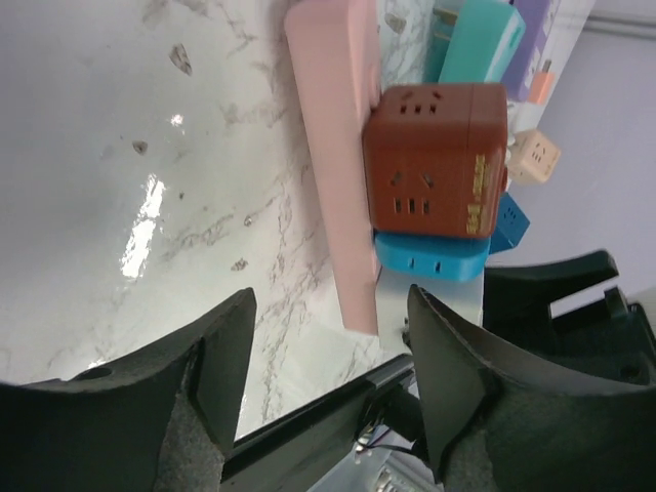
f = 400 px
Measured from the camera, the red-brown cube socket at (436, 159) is 16.1 cm away.
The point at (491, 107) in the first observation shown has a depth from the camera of 16.3 cm.
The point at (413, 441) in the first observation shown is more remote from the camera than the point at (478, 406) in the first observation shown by 50.8 cm.
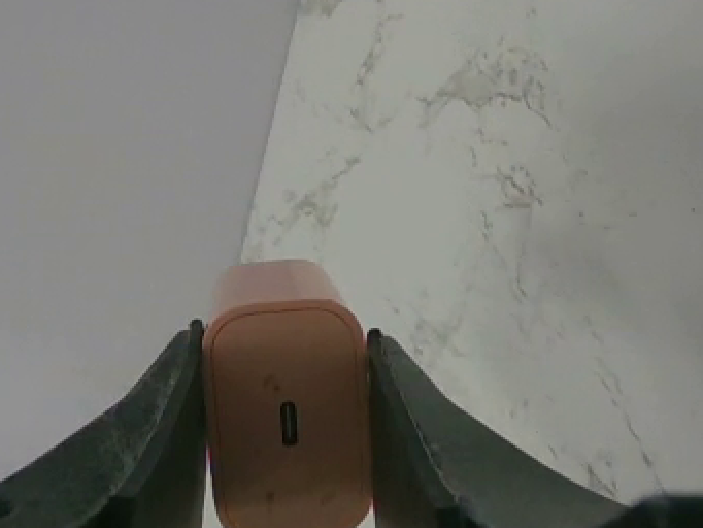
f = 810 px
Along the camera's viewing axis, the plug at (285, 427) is 13.1 cm out.
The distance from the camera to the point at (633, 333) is 17.5 cm.
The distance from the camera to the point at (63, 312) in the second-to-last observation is 14.1 cm.
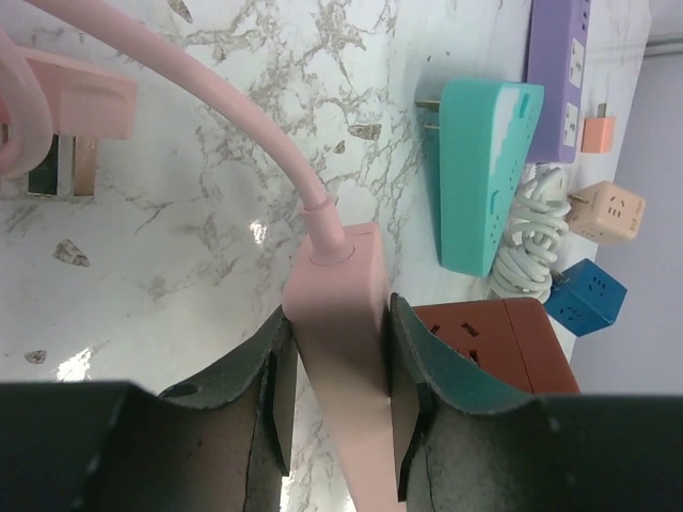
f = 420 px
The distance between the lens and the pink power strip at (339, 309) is 11.9 cm.
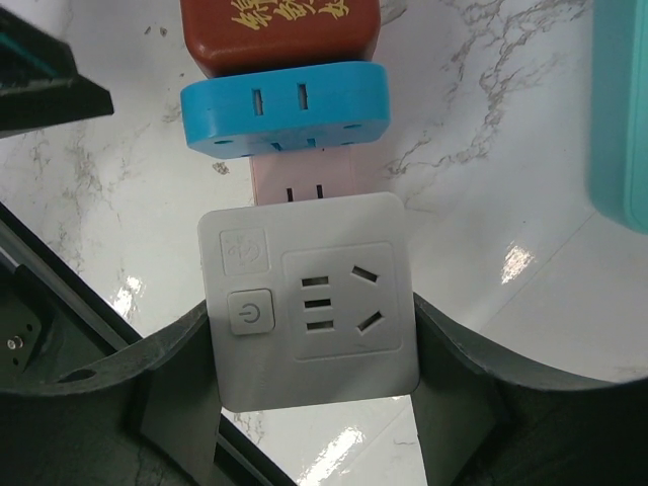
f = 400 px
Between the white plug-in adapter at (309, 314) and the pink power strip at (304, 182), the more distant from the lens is the pink power strip.
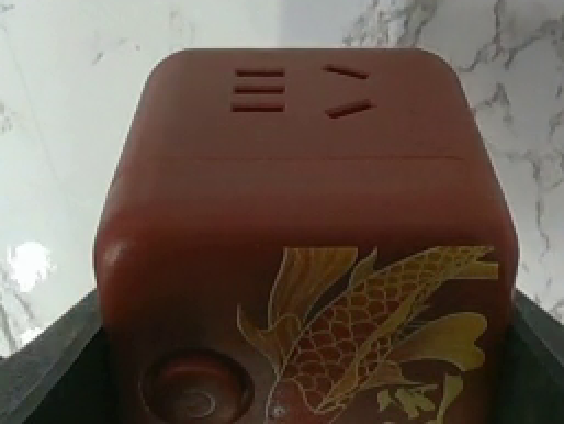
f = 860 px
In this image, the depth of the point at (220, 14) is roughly 21.9 cm.
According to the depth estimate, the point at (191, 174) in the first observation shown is 16.2 cm from the camera.
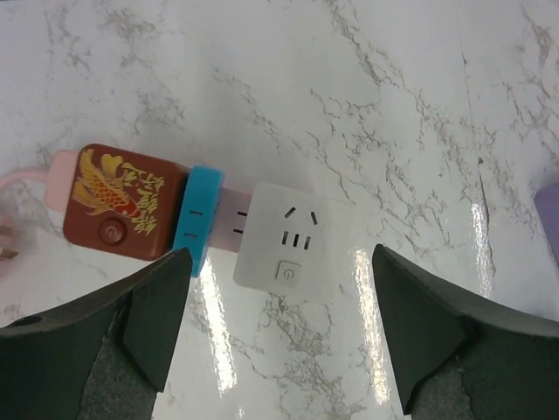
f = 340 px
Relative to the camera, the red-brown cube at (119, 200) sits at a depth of 18.1 cm.
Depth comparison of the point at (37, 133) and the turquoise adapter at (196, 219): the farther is the point at (37, 133).
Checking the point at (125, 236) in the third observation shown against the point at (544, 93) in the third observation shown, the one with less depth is the point at (125, 236) in the third observation shown.
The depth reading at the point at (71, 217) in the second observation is 45.3 cm.
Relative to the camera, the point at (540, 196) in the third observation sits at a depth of 36.1 cm.
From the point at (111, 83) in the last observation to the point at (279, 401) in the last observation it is 28.7 cm.
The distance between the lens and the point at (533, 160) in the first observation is 54.5 cm.
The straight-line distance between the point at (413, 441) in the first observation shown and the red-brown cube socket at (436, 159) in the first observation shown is 53.8 cm.
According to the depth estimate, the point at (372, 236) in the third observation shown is 13.6 cm from the camera.
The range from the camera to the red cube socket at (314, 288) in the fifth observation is 11.2 cm.
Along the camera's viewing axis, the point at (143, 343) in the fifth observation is 11.7 cm out.
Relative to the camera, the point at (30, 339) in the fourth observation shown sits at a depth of 30.7 cm.
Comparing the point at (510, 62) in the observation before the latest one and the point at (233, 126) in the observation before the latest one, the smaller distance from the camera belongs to the point at (233, 126) in the observation before the latest one.
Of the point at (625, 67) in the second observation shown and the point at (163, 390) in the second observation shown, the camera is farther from the point at (625, 67) in the second observation shown.
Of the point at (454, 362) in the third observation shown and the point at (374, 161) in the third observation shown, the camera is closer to the point at (454, 362) in the third observation shown.
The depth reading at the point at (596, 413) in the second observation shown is 18.5 cm.
